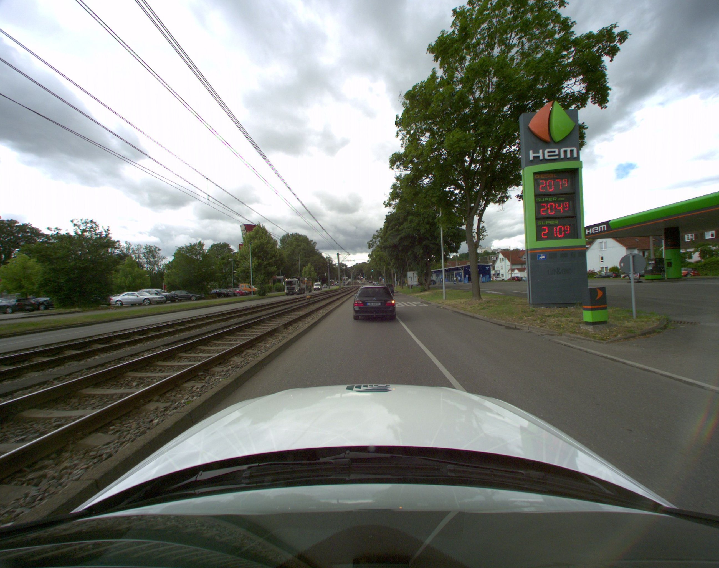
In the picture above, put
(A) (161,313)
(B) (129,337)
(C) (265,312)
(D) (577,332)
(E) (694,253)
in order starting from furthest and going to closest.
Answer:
(E) (694,253), (A) (161,313), (C) (265,312), (B) (129,337), (D) (577,332)

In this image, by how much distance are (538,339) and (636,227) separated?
24059 mm

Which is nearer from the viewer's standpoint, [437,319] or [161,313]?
[437,319]

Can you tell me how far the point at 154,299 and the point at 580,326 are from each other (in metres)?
34.1

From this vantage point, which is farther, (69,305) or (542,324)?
(69,305)

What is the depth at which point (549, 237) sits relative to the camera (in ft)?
34.2

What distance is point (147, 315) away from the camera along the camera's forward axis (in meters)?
19.0

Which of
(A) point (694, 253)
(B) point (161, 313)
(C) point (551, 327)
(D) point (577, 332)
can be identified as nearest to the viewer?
(D) point (577, 332)

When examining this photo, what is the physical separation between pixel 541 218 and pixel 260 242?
131 feet

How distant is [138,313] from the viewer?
63.3 ft

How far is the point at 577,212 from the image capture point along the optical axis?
33.6ft

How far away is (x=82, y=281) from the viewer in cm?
2140

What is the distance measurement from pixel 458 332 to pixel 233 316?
40.6 ft

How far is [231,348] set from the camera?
6.67 meters

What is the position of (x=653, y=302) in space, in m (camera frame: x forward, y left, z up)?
(10.71, -11.50, -0.77)

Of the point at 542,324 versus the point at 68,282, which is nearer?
the point at 542,324

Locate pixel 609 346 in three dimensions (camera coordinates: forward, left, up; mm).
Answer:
(5897, -5358, -1392)

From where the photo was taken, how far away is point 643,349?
5487 millimetres

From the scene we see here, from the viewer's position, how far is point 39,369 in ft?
17.1

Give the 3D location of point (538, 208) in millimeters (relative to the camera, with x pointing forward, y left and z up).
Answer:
(10373, -6721, 2790)

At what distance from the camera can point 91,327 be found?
13.4 meters

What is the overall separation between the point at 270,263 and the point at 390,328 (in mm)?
37734

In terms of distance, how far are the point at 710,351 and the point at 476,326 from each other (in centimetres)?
480
